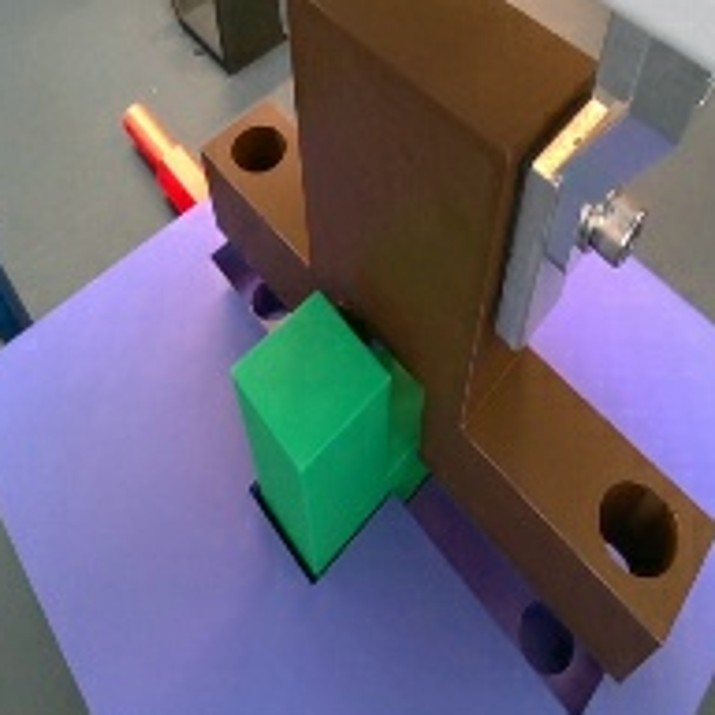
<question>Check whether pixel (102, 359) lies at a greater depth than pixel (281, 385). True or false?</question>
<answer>true</answer>
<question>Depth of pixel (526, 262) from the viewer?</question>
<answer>4.7 inches</answer>
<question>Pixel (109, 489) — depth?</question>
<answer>7.8 inches</answer>
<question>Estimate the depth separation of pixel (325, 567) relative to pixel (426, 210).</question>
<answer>2.4 inches</answer>
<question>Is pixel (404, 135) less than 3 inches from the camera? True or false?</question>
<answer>false</answer>
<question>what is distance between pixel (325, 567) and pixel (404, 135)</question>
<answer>4.3 inches</answer>
